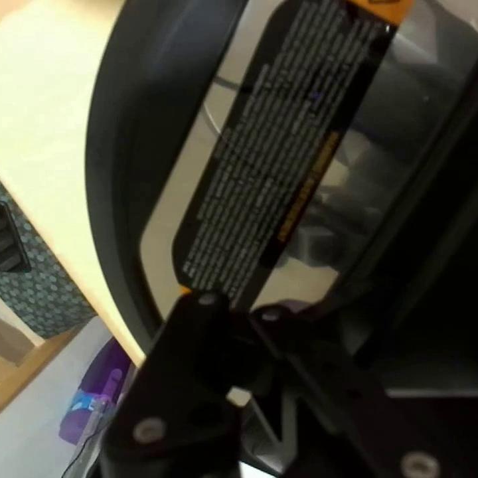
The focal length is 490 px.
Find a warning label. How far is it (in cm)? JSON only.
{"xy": [327, 37], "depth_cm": 14.9}
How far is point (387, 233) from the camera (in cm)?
12.5
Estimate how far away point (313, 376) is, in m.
0.092
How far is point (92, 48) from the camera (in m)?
0.439
